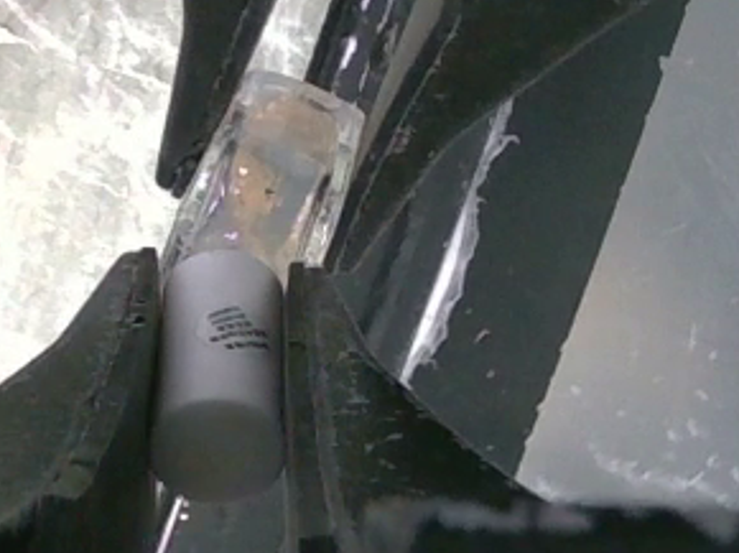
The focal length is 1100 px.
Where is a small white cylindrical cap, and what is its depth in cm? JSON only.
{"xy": [215, 419], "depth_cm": 11.5}
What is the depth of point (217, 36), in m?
0.134
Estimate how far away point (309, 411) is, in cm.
9.3
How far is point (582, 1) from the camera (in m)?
0.109
